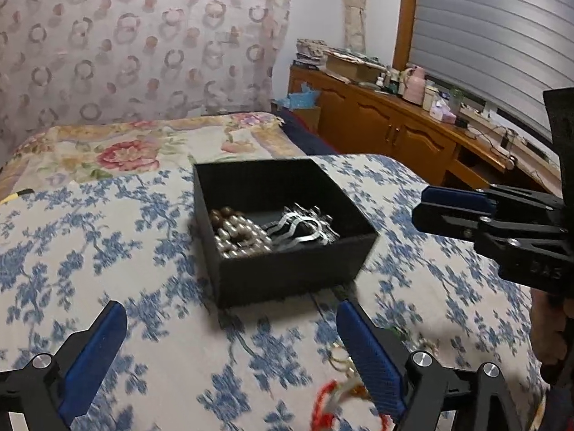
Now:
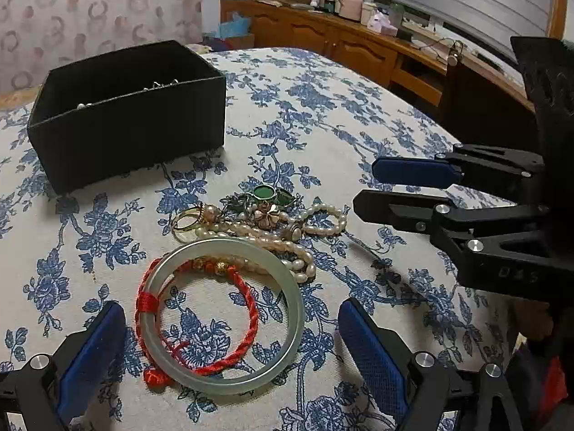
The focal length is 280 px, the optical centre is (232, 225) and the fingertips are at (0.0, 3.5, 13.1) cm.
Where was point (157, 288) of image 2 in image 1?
[331, 409]
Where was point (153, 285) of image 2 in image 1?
[328, 407]
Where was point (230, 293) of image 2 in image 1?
[369, 407]
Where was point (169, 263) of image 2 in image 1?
[340, 390]
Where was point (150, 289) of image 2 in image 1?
[327, 409]
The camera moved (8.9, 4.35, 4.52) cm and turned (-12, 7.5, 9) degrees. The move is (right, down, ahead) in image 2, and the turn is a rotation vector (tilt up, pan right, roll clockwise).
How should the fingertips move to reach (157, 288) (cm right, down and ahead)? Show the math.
In image 1: (331, 409)
Lens distortion: too large to triangulate
Estimated depth ≈ 11.8 cm
Right of the camera ≈ -3.3 cm
Down from the camera ≈ 2.8 cm
Offset = (right, down, depth) − fingertips = (-3.3, 2.8, 11.8) − (0.0, 3.5, 13.1) = (-3.3, -0.7, -1.3) cm
Is that point where the fingertips would close? maybe
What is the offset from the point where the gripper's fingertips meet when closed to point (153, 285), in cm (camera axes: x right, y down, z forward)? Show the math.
In image 1: (328, 407)
Lens distortion: too large to triangulate
Estimated depth ≈ 11.7 cm
Right of the camera ≈ -3.5 cm
Down from the camera ≈ 2.6 cm
Offset = (right, down, depth) − fingertips = (-3.5, 2.6, 11.7) − (0.0, 3.5, 13.1) = (-3.5, -0.9, -1.4) cm
Is that point where the fingertips would close? maybe
